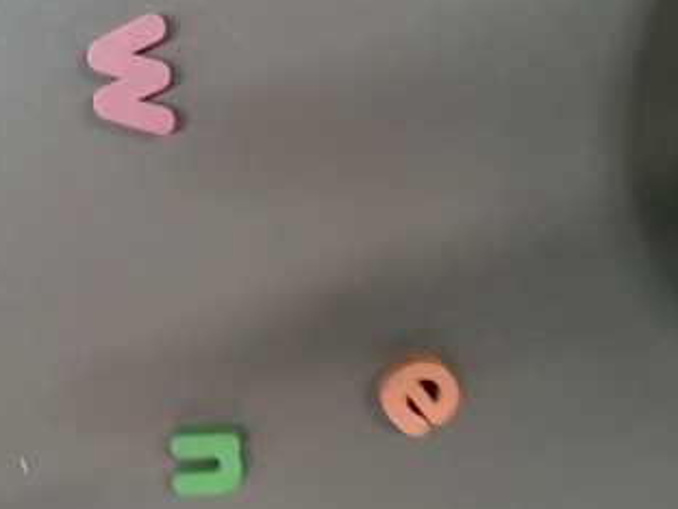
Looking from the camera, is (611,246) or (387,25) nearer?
(387,25)

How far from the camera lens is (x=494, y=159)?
0.280 metres

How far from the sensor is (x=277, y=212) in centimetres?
27.4

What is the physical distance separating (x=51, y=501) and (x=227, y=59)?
0.167 m

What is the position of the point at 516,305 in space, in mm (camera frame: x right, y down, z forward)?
(58, 17, 294)

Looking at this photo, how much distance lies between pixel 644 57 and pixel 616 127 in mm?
22

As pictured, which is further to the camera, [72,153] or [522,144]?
[522,144]

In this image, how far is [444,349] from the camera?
0.295 m

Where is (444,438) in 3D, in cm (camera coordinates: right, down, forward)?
(3.6, 6.5, 30.4)

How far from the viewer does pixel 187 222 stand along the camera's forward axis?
271 millimetres

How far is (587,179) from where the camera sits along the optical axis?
286 mm

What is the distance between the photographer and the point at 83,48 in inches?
9.90

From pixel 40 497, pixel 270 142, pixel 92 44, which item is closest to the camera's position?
pixel 92 44

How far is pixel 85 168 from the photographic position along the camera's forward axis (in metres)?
0.261

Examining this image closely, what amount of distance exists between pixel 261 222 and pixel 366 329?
0.169ft

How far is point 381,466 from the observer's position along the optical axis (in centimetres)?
30.4

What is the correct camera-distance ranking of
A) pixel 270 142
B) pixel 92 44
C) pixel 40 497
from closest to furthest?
pixel 92 44 → pixel 270 142 → pixel 40 497

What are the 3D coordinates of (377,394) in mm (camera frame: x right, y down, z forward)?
(12, 49, 296)

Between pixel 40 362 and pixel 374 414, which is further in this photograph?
pixel 374 414

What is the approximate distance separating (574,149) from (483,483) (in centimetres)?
12.2

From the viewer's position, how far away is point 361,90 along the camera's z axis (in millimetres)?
268

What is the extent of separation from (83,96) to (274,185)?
0.219 feet

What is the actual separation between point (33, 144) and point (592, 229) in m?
0.183
